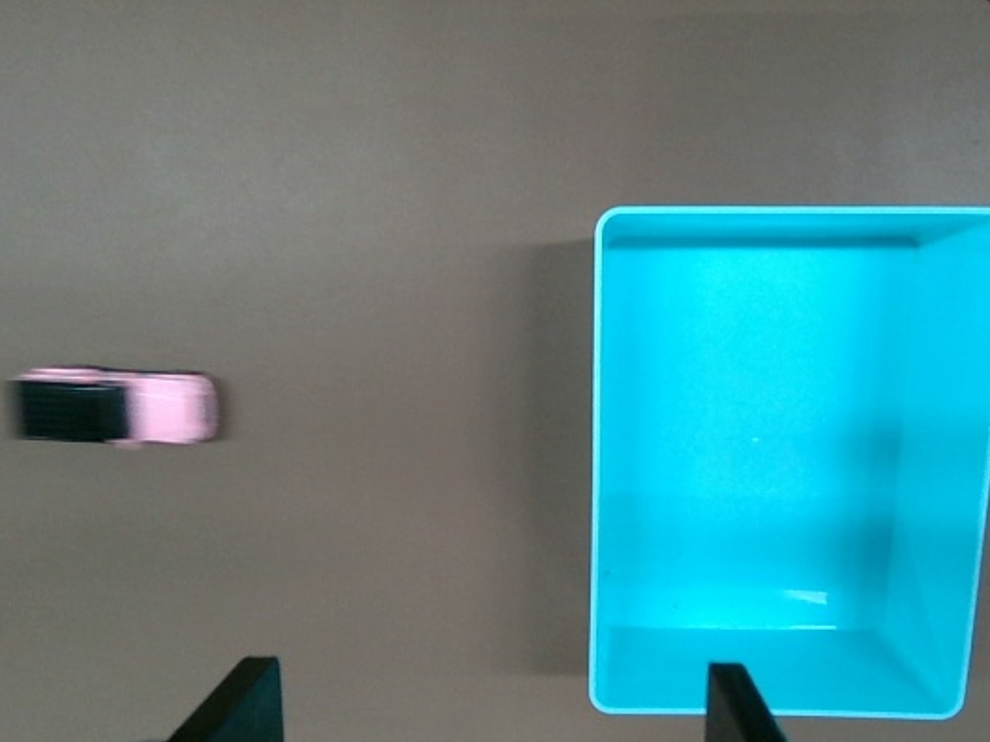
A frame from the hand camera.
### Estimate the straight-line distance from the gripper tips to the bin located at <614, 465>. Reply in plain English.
33.5 cm from the fingertips.

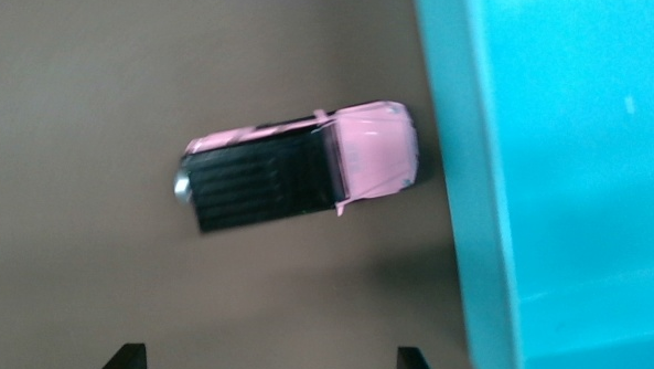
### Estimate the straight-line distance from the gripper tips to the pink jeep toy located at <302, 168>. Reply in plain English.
8.1 cm from the fingertips.

